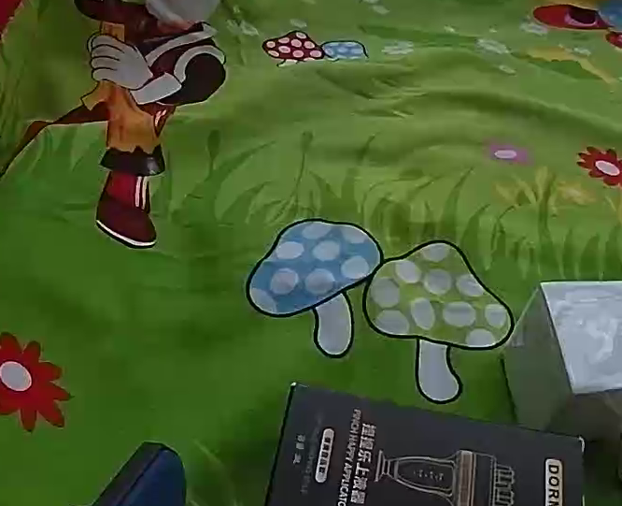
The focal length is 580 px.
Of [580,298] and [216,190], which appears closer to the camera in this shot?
[580,298]

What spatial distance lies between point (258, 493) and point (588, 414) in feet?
0.341

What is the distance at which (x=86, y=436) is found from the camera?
17.0 cm

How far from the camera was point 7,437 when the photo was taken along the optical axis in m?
0.159

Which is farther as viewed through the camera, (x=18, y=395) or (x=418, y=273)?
(x=418, y=273)

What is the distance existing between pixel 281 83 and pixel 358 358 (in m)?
0.170

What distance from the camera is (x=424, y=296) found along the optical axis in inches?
8.52

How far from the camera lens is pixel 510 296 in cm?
21.9

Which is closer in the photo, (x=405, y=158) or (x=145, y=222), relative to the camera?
(x=145, y=222)

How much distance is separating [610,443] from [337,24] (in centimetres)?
29.8

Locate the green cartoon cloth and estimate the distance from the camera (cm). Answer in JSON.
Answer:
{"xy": [148, 310], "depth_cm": 20.6}

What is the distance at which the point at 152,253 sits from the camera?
0.736 ft

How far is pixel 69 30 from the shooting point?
0.876 feet

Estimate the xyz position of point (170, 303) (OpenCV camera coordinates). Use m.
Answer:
(-0.053, 0.018, 0.210)

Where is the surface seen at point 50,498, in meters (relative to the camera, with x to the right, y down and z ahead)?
(-0.083, 0.072, 0.152)

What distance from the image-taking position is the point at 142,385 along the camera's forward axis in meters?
0.186

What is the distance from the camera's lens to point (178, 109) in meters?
0.275

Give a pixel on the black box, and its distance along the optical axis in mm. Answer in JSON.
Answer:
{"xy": [429, 502], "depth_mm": 129}

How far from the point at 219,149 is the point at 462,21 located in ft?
0.693
